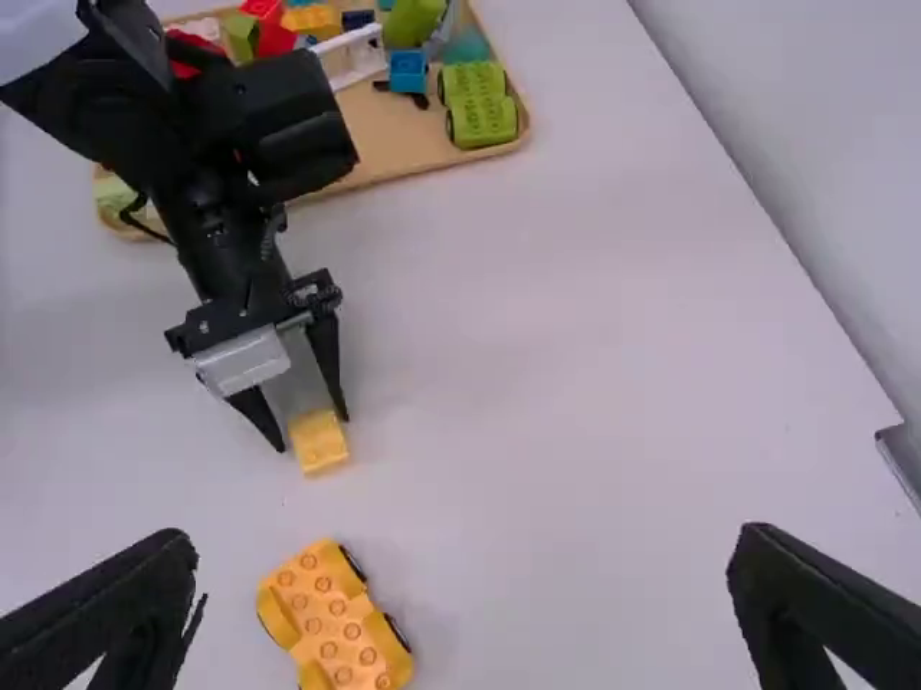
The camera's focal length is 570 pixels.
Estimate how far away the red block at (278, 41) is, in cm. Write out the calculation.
Physical size: about 3.3 cm
Endpoints: (259, 39), (294, 43)
Apparent size = sqrt((294 - 259)^2 + (43 - 39)^2) = 35 px
Depth = focal length * physical size / apparent size = 570 * 3.3 / 35 = 53.7 cm
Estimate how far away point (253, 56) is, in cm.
53.9
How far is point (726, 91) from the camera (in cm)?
53.5
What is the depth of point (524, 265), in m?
0.456
